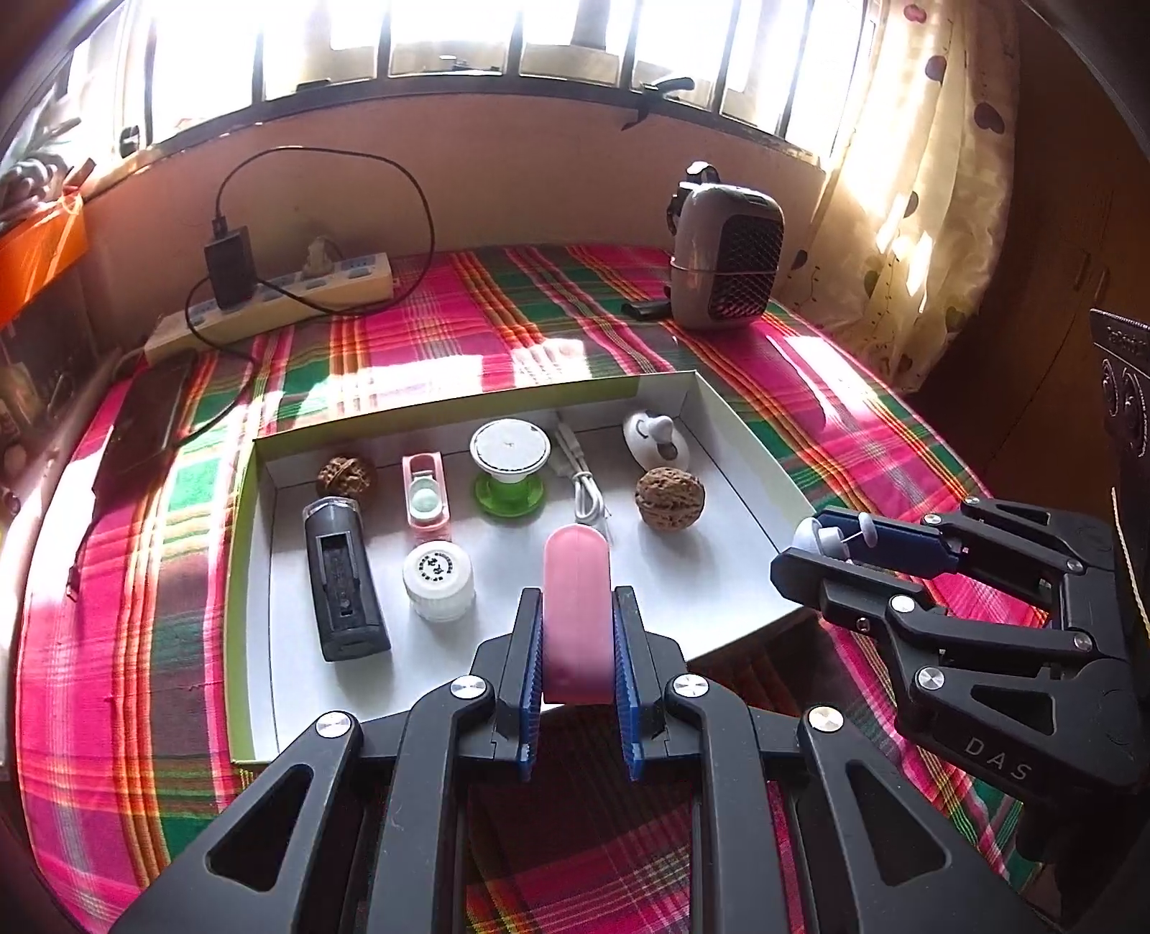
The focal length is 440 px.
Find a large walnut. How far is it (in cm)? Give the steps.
Location: (668, 497)
Edge pixels: (635, 498), (704, 498)
Apparent size = 704 - 635 = 69 px
Actual size: about 3.1 cm
Depth = focal length * actual size / apparent size = 440 * 3.1 / 69 = 19.8 cm
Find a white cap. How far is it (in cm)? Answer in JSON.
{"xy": [437, 569], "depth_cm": 15.9}
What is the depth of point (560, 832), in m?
0.117
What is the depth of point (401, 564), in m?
0.178
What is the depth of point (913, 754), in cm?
13.5
